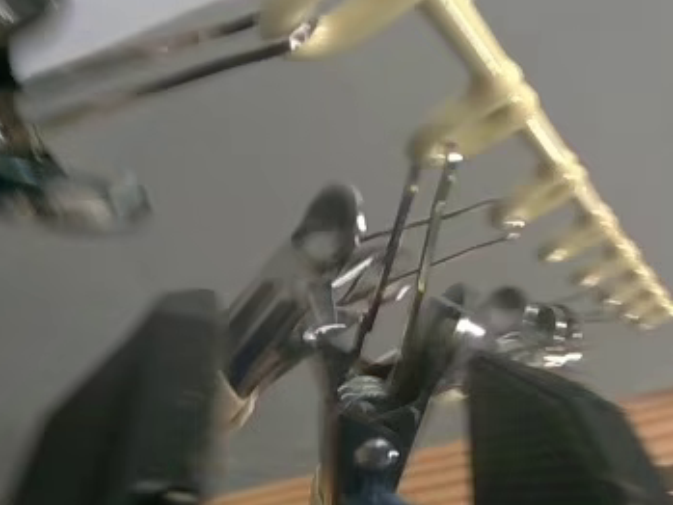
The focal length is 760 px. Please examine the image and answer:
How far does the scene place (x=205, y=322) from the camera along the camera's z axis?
87mm

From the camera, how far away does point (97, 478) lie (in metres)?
0.062

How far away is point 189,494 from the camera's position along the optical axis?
0.062 meters

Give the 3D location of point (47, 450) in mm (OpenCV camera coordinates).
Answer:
(-26, 18, 66)

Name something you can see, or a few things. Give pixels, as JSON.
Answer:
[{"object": "clip", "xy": [378, 299]}]

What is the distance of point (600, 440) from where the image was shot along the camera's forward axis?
8.0 cm

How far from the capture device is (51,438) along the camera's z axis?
6.7 centimetres

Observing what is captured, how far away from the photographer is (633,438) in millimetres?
82

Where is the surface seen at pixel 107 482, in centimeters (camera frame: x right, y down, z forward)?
(-1.9, 1.9, 6.1)

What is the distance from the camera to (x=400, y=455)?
12.2cm

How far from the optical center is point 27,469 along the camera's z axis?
6.3cm
